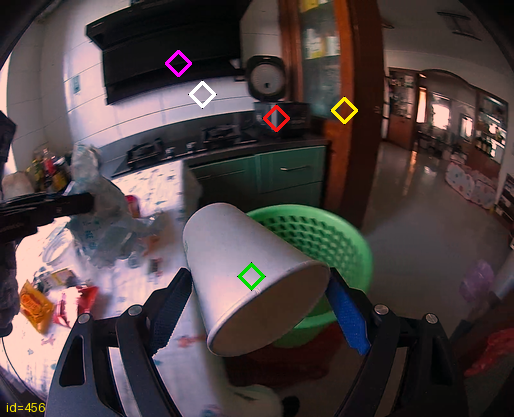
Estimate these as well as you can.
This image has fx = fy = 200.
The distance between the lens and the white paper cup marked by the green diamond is 8 centimetres.
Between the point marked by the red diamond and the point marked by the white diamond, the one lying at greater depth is the point marked by the white diamond.
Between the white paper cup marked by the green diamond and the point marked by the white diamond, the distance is 134 centimetres.
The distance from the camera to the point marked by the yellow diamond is 81 centimetres.
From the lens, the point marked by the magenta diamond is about 83 centimetres away.
